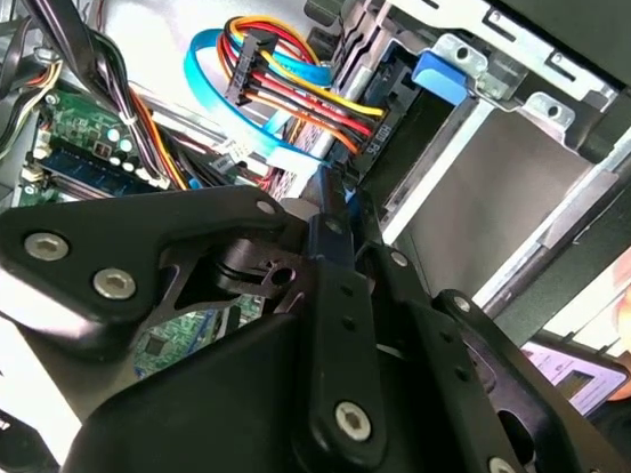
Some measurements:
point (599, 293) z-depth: 0.385 metres
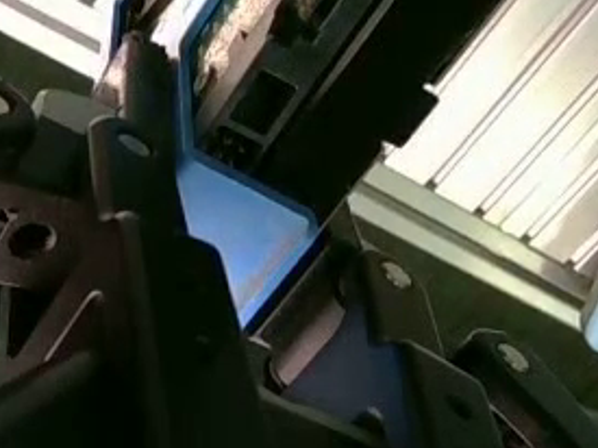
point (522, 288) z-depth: 0.604 metres
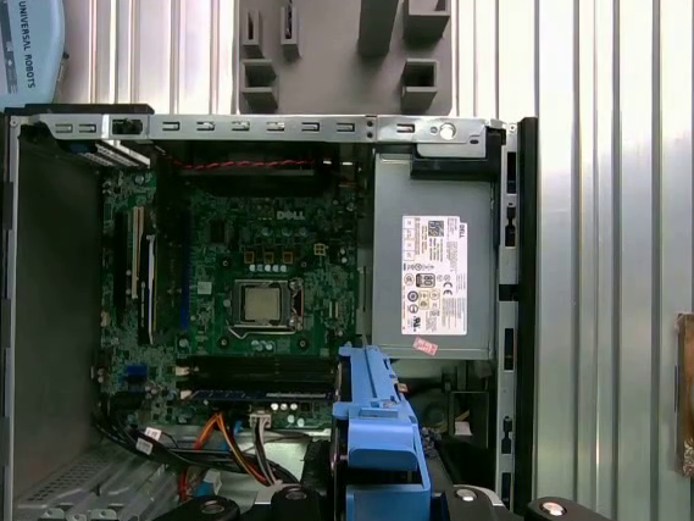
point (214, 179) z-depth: 0.338 metres
